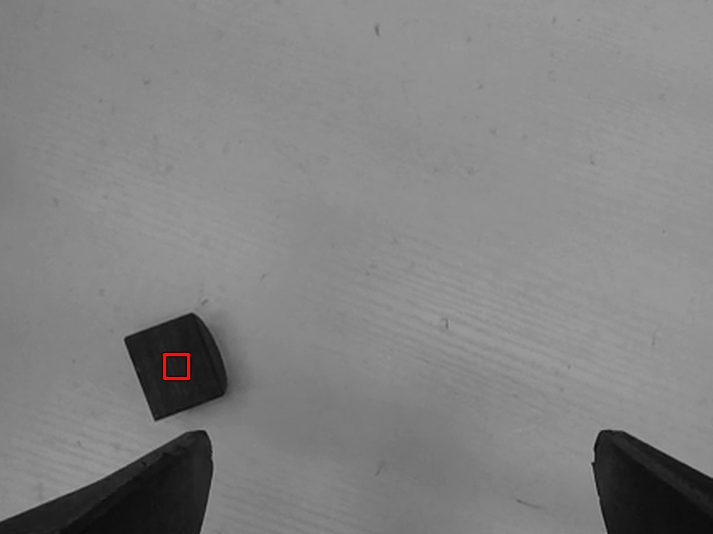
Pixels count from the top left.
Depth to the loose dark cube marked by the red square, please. 24.8 centimeters
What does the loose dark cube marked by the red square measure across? 3.3 centimeters
